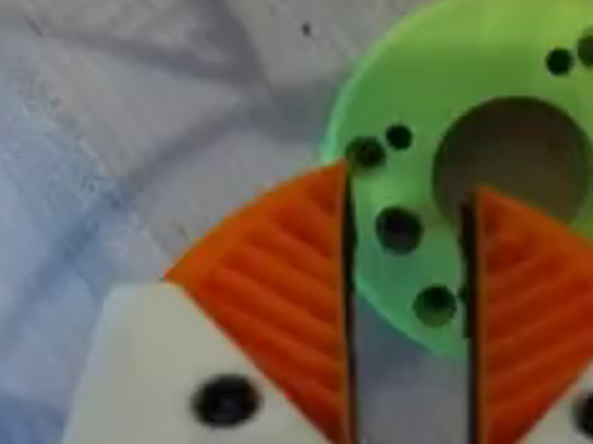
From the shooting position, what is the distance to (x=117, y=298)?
167 mm

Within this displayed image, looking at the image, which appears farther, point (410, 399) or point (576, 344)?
point (410, 399)

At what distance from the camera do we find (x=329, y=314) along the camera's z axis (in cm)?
16.5

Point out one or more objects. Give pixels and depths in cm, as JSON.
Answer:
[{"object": "lime disc", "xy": [551, 150], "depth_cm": 21.8}]

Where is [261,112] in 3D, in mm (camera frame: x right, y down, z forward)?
(-9, -27, 231)

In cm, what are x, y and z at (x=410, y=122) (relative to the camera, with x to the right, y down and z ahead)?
(2.6, -2.3, 20.7)

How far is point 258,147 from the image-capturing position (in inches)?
9.15

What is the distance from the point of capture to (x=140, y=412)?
146 mm

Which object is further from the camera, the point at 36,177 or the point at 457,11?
the point at 36,177

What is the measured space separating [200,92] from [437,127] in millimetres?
63

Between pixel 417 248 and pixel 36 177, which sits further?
pixel 36 177

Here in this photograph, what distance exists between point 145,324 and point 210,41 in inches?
3.63

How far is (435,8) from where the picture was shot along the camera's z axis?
0.667 feet

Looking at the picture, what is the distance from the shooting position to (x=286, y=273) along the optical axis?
6.68 inches

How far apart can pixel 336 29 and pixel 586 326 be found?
10.4 centimetres

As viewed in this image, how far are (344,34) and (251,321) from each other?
91 mm

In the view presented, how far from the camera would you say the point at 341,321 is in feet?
0.542

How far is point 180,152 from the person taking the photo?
236mm
